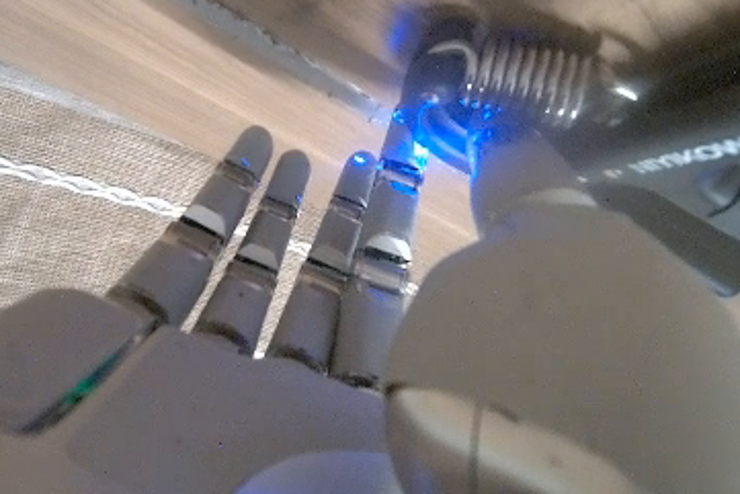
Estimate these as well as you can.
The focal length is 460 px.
Q1. The metal spring: how long, in inches? Format: JSON
A1. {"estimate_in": 1.0}

